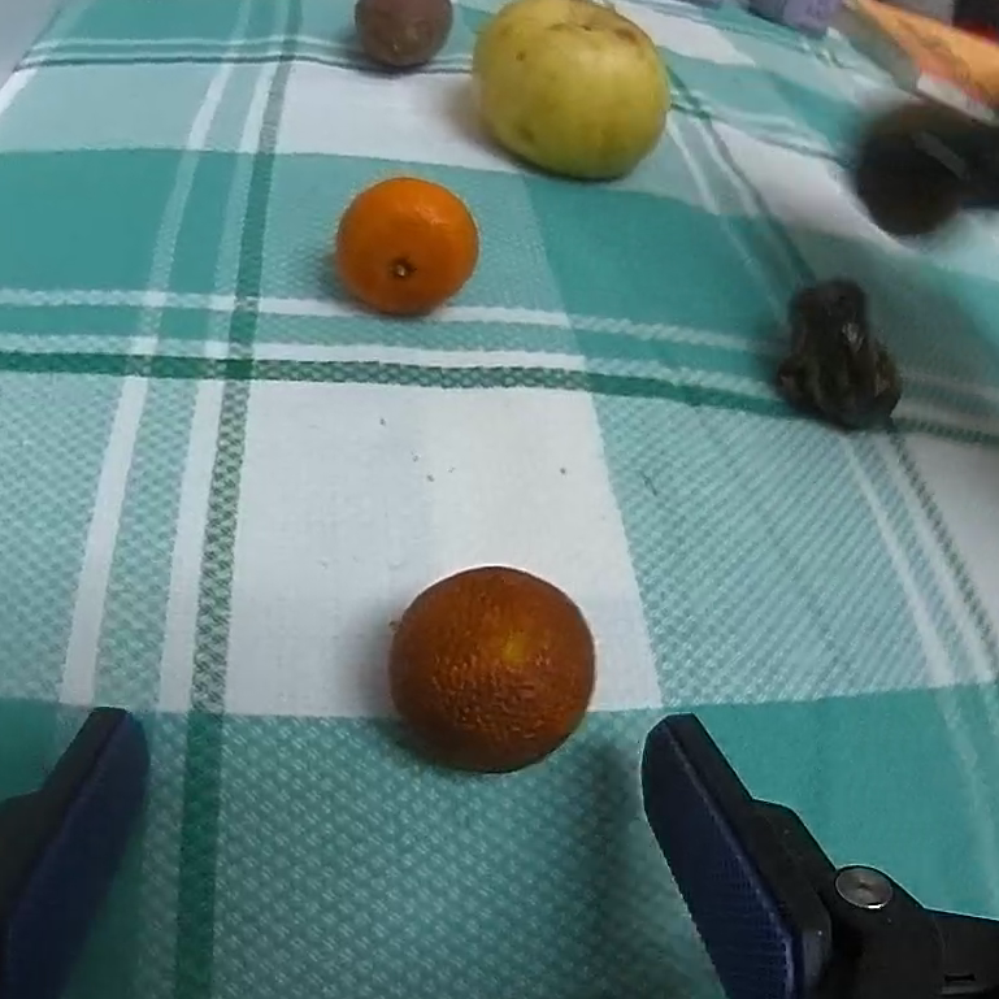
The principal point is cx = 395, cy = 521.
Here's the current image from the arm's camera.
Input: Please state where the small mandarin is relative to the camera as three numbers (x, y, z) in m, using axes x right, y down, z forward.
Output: (0.004, -0.059, 0.170)
